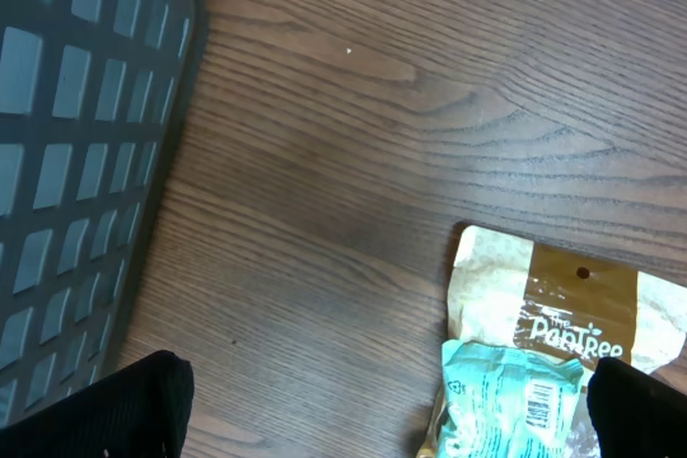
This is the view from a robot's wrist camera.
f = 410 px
- lateral gap from the gripper to the teal packet near 512,392: 7 centimetres right
- lateral gap from the gripper to the grey basket near 87,61: 11 centimetres left
- the grey basket near 87,61 ahead of fingertips along the tool axis: 9 centimetres
- Camera frame vertical offset sign from the tool axis for the grey basket near 87,61: up
- the teal packet near 512,392 approach depth from the fingertips: 10 centimetres
